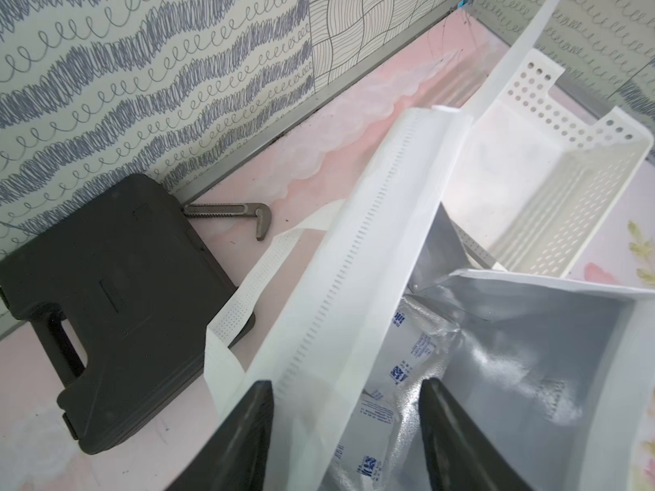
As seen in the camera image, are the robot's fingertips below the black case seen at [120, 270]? yes
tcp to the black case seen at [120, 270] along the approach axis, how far roughly 0.198 m
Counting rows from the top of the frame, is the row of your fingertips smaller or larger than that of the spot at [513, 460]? smaller
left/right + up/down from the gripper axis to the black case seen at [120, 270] left 0.251 m and down 0.080 m
